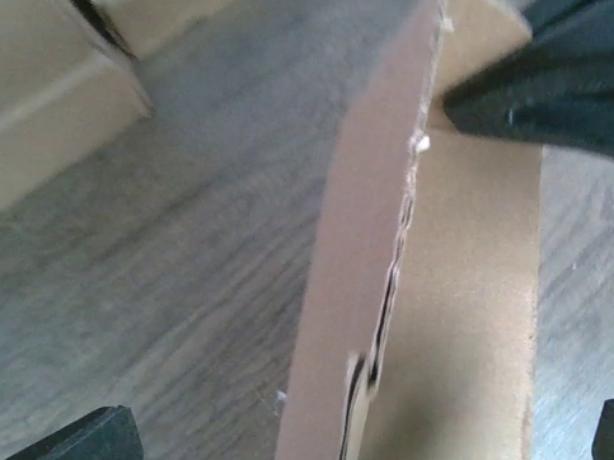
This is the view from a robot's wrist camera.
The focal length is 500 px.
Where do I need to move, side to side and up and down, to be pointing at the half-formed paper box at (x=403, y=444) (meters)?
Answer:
Right: 0.009 metres / down: 0.022 metres.
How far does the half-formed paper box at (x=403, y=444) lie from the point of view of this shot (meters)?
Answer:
0.121 metres.
